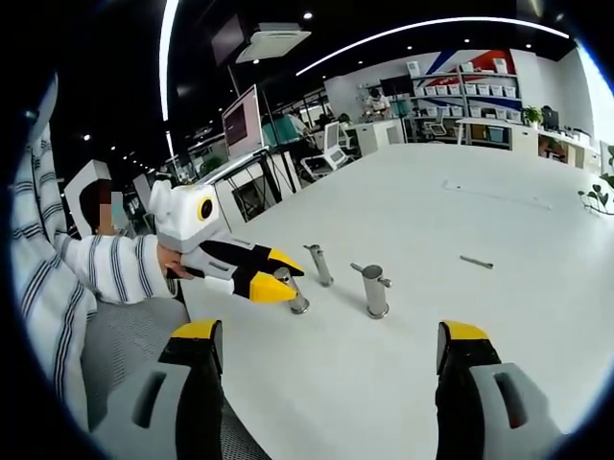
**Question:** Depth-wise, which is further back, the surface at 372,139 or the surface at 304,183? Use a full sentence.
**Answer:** Of the pair the surface at 372,139 and the surface at 304,183, the one farther out is the surface at 372,139.

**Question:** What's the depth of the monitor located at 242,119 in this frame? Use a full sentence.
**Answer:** The depth of the monitor located at 242,119 is 66 cm.

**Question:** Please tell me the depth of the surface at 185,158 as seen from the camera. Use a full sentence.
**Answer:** From the viewpoint of this photo, the surface at 185,158 is 408 cm away.

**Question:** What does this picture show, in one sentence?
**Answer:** A person in a striped top uses a hand-held gripper with yellow and black fingers near small metal cylinders on a white table in an office.

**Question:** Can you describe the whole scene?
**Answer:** A large white table with a few small metal parts on it fills much of the view, and a white gripper with yellow and black fingers reaches in from the left. Behind it is an open office with desks, chairs, screens and shelves of white containers, under a dark ceiling with curved strip lights. Another pair of yellow-tipped gripper fingers shows at the bottom of the view.

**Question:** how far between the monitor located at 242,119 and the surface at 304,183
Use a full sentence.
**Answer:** Between the monitor located at 242,119 and the surface at 304,183, the distance is 186 cm.

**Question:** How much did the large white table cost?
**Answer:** The photo can't tell that.

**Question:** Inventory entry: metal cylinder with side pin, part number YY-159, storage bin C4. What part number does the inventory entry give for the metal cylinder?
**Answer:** YY-159

